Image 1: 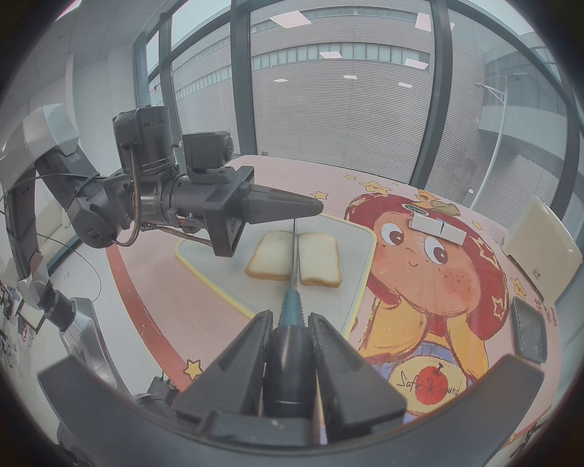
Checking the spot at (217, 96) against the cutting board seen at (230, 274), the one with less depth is the cutting board seen at (230, 274).
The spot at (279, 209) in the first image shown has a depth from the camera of 14.5 centimeters.
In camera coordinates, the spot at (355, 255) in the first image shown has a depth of 19.7 centimeters.
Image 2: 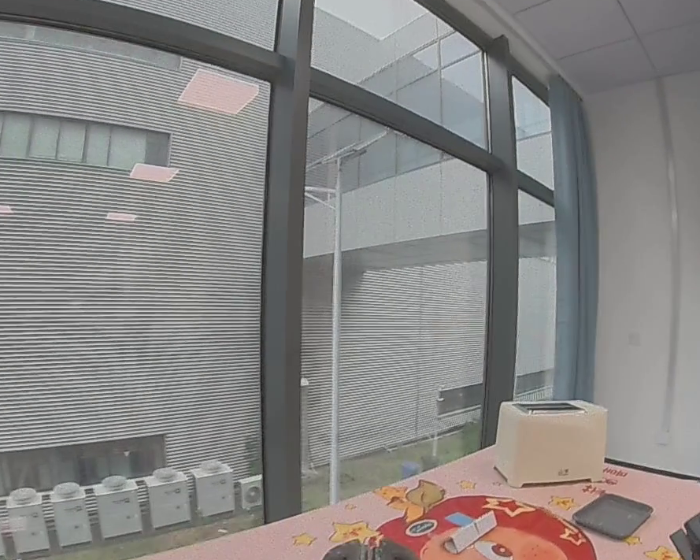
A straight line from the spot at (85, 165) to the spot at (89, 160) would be 2.1 centimeters long.
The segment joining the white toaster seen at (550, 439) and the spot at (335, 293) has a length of 99.8 centimeters.
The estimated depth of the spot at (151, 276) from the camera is 120.8 centimeters.
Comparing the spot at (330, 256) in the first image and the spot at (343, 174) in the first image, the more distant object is the spot at (343, 174) in the first image.
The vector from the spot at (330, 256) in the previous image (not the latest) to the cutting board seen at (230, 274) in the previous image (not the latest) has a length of 12.0 centimeters.
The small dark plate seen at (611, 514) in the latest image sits 57.2 centimeters from the camera.
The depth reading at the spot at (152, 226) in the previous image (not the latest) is 14.3 centimeters.
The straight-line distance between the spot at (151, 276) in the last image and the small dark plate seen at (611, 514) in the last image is 132.2 centimeters.
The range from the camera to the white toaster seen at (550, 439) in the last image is 74.7 centimeters.
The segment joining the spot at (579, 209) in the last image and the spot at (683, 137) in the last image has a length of 94.1 centimeters.
